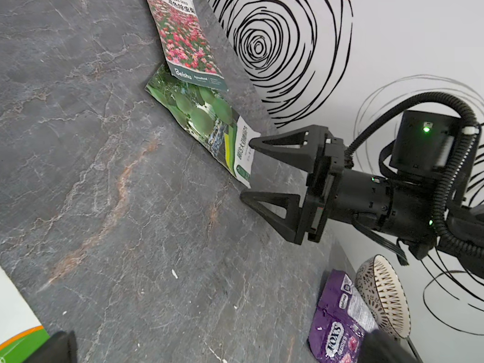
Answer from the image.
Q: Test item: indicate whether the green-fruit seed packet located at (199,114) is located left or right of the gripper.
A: left
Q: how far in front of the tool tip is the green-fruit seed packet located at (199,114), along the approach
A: 0.322 metres
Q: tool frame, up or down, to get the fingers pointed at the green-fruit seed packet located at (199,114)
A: down
